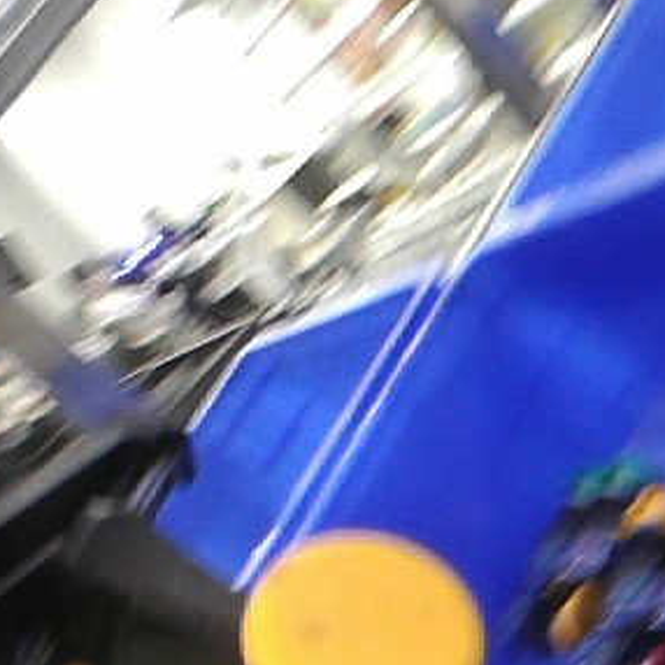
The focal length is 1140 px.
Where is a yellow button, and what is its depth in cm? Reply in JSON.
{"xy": [363, 631], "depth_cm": 17.4}
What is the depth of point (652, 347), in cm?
69.8
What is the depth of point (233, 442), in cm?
108.0
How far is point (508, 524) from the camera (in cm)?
71.1
